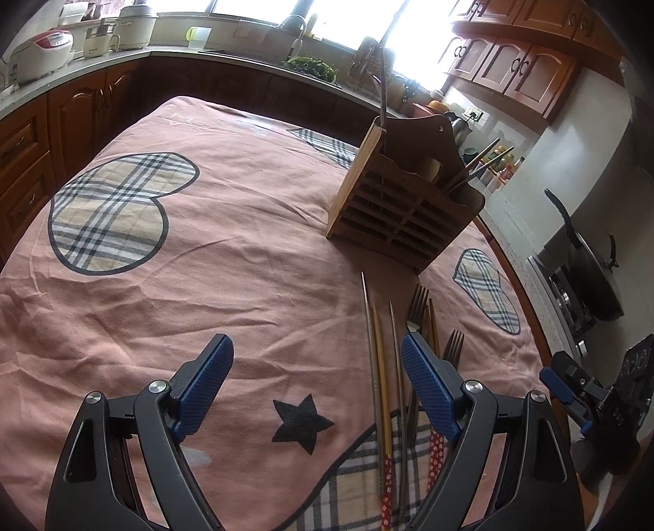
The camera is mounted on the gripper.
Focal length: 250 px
Question: Quick one: depth of the spot at x=312, y=475? Answer in inches. Just the number.
Answer: 5

Question: How far away from the viewer does the wooden slatted utensil holder seen at x=404, y=204 sit? Answer in inches. Just the number.
Answer: 10

Question: Depth to the pink cloth seen at x=204, y=266, please. Answer in inches. Just the number.
Answer: 8

Question: How far does the spot at x=471, y=254 lie from the point of view of this shot? Answer in inches. Just the number.
Answer: 17

Question: Please determine how far apart the pink cloth seen at x=204, y=266 and the wooden slatted utensil holder seen at x=404, y=204 are. Answer in inches. Just the number.
Answer: 8

Question: How far is the spot at x=206, y=187 located from the spot at x=459, y=275? Answer in inches. Just the number.
Answer: 16

Question: How far off is the spot at x=206, y=187 from whoever took this picture? Answer in inches. Just the number.
Answer: 10

Question: Who is nearer to the camera, the spot at x=459, y=275 or the spot at x=119, y=130?
Answer: spot at x=459, y=275

